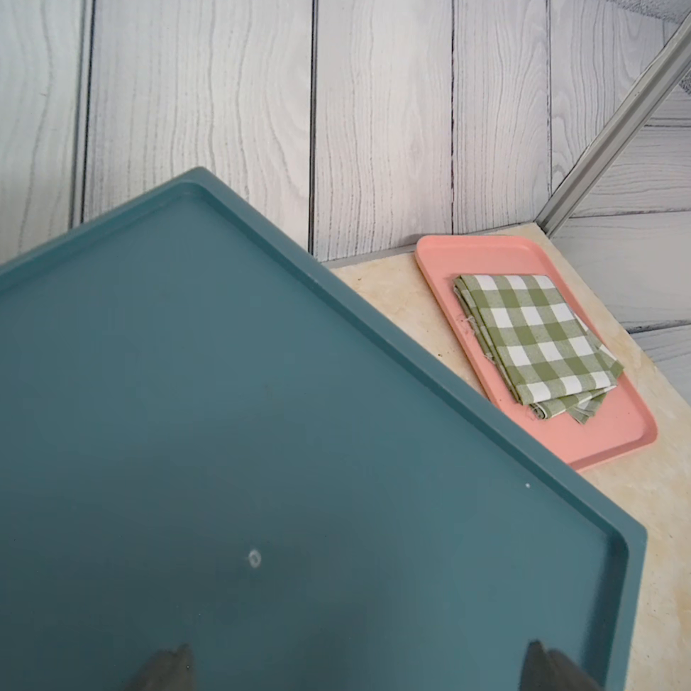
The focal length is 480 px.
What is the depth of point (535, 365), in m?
0.517
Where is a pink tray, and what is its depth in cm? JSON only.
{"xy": [620, 430], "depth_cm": 53.6}
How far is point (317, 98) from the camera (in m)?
0.384
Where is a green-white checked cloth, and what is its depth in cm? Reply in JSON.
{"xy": [558, 367], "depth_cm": 52.7}
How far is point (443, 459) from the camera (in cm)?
15.9
